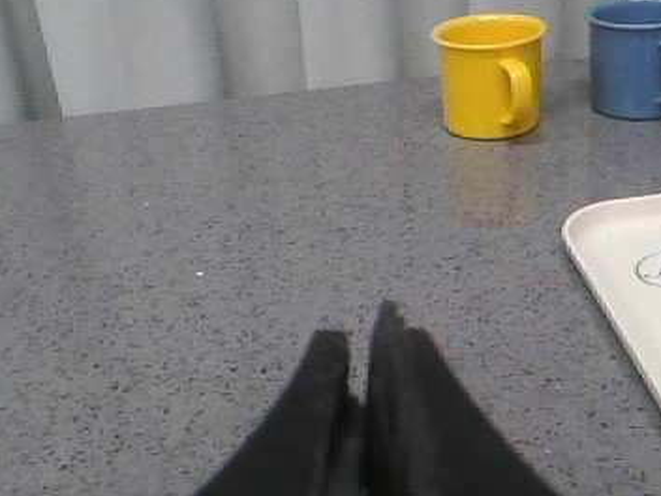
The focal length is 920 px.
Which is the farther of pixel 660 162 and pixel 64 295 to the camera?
pixel 660 162

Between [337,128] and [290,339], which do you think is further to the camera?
[337,128]

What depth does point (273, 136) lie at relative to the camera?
2.159 ft

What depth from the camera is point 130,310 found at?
1.525ft

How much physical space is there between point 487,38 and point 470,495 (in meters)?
0.58

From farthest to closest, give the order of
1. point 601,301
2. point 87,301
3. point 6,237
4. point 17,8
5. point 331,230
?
point 17,8 → point 6,237 → point 331,230 → point 87,301 → point 601,301

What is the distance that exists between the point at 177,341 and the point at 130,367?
2.5 centimetres

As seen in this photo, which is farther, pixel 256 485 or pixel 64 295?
pixel 64 295

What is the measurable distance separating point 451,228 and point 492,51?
0.448 ft

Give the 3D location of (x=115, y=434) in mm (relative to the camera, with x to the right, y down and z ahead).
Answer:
(-86, 74, 381)

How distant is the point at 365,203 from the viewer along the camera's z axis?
0.54 m

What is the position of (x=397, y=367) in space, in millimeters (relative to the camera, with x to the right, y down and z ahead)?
(7, 13, 102)

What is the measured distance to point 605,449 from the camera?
33.9 cm

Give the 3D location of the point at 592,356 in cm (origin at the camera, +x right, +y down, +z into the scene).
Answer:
(11.1, 4.6, 38.9)

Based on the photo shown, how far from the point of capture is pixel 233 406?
1.271ft

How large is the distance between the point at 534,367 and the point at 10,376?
232 millimetres

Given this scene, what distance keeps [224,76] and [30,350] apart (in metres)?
0.36

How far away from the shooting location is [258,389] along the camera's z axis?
0.40m

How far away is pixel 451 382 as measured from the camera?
0.327 feet

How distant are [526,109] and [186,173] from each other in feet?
0.75

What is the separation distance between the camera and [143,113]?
2.393ft

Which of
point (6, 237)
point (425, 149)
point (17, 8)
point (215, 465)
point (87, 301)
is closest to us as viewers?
point (215, 465)

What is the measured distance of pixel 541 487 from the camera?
0.08 meters
